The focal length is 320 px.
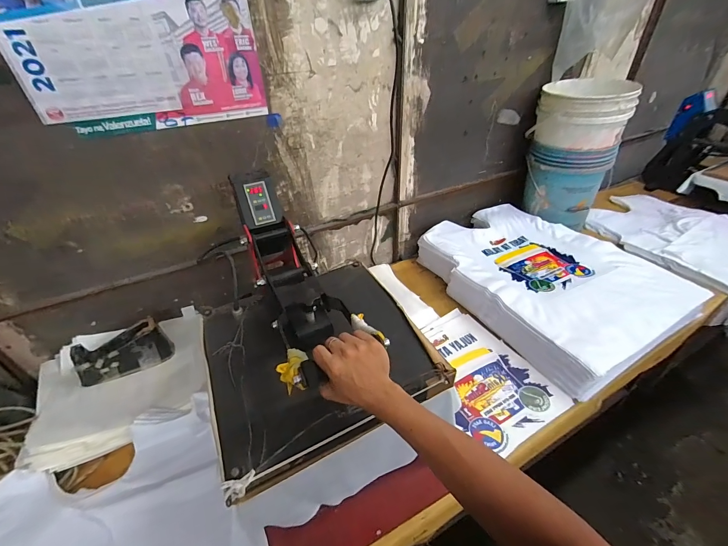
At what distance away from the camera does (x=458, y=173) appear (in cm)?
126.0

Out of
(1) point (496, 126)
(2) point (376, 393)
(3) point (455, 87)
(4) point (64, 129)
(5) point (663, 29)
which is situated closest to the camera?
(2) point (376, 393)

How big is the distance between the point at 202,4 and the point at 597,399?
49.10 inches

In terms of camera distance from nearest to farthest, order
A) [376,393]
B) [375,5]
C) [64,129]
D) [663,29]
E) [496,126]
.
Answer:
1. [376,393]
2. [64,129]
3. [375,5]
4. [496,126]
5. [663,29]

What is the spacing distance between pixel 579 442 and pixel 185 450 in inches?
64.88

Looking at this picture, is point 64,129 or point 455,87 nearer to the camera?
point 64,129

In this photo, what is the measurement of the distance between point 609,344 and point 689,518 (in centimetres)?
89.7

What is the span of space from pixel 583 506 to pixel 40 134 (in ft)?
7.177

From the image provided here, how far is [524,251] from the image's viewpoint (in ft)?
3.899

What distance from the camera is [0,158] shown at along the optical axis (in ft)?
2.142

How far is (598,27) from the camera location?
1.160m

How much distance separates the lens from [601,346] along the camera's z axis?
81.8 centimetres

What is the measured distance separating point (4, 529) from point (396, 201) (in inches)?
47.72

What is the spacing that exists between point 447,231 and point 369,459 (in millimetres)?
841

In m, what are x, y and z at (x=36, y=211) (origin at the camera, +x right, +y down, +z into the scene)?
(-0.726, -0.137, 0.720)

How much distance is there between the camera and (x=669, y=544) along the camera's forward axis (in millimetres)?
1157

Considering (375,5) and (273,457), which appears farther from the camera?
(375,5)

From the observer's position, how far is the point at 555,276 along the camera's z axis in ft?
3.406

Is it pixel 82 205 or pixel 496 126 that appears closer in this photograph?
pixel 82 205

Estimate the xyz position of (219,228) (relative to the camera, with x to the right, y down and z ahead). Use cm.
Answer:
(-41.2, -12.9, 92.9)

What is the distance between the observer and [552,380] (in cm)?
84.3

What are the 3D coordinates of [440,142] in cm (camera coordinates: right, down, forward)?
(27.5, -47.3, 117.6)

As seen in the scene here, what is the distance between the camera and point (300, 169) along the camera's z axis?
3.165ft
